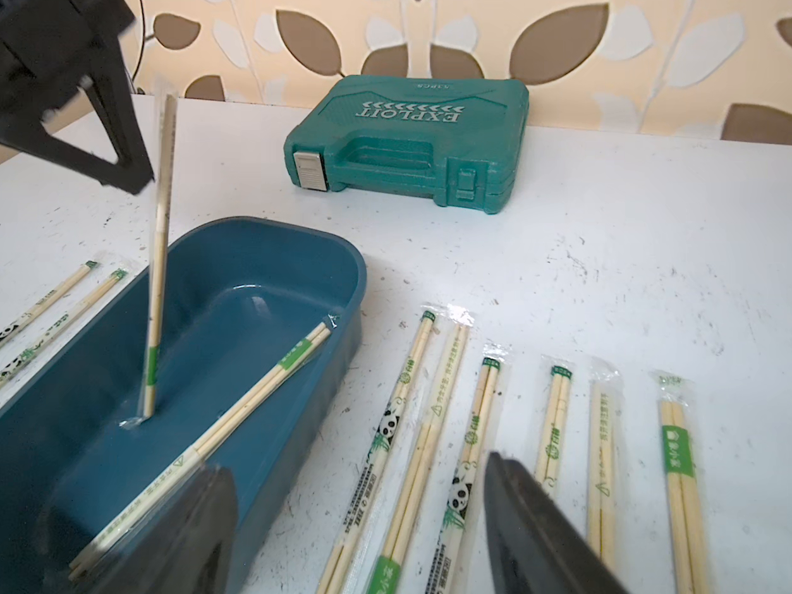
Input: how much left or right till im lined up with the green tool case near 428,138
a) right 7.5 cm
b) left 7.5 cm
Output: a
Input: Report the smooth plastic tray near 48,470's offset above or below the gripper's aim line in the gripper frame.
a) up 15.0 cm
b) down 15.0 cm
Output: b
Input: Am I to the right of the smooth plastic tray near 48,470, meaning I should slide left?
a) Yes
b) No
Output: a
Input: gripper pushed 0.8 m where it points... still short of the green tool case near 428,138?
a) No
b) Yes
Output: a
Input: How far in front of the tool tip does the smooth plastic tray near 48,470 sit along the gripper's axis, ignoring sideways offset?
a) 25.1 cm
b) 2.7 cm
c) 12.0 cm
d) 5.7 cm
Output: c
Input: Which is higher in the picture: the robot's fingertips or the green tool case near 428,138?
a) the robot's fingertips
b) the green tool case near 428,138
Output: b
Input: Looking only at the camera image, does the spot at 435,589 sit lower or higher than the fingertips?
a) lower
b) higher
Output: a
